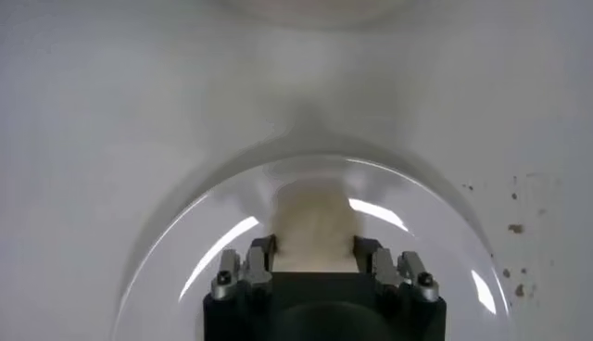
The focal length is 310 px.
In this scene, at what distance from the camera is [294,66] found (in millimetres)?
266

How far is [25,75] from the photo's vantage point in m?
0.244

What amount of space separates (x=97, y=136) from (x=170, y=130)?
0.058 m

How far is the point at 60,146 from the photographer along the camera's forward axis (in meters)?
0.244

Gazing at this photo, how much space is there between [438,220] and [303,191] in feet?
0.372

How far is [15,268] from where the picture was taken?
0.237 m

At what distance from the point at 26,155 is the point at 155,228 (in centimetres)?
11.6

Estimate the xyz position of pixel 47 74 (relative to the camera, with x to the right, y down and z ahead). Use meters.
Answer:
(-0.203, -0.080, 0.245)

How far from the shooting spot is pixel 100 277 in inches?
9.53

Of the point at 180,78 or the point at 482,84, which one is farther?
the point at 482,84

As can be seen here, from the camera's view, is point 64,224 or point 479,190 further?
point 479,190

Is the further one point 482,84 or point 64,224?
point 482,84

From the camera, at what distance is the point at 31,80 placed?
0.244m

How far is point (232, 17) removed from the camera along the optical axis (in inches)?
10.32

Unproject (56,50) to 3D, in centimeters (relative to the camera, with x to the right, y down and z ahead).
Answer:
(-19.8, -10.0, 24.7)

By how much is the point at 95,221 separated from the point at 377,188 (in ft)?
0.744

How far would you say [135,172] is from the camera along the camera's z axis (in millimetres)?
248
